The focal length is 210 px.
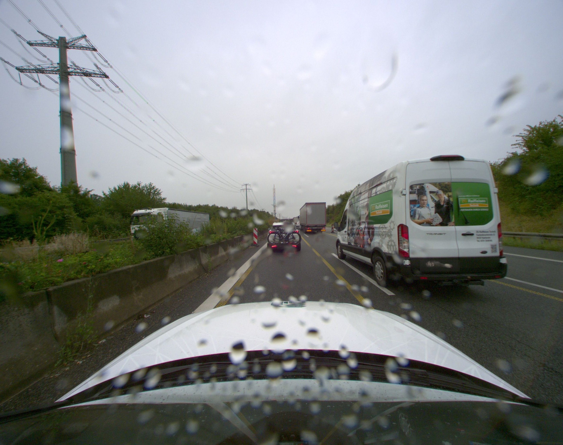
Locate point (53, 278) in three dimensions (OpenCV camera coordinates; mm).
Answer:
(-2875, 695, 2605)

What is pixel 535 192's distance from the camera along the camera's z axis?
17.6m

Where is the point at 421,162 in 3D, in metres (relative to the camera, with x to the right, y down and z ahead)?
(2.51, -1.07, 3.89)

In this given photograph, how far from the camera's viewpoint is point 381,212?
487cm

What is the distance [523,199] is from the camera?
1827 cm

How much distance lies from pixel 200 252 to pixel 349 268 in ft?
15.4

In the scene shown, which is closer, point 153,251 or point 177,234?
point 153,251

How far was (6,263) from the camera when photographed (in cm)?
207

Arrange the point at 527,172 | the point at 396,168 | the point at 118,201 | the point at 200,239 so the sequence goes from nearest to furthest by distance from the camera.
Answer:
the point at 396,168 → the point at 200,239 → the point at 527,172 → the point at 118,201

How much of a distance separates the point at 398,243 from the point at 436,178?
1355 mm

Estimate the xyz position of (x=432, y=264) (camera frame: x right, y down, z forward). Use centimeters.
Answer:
(256, 74, 367)

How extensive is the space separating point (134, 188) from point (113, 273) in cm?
4048

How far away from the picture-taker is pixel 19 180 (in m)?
25.6

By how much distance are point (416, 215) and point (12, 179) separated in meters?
41.8

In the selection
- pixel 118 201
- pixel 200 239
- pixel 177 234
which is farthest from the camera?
pixel 118 201

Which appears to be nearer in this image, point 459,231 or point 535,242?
point 459,231

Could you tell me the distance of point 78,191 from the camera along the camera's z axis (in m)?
31.3

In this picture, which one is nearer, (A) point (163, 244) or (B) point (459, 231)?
(B) point (459, 231)

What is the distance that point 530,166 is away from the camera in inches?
745

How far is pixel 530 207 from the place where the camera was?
1630cm

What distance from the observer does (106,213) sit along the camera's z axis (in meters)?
30.9

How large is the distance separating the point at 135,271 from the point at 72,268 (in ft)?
2.63

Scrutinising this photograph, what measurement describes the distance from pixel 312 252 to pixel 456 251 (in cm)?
725
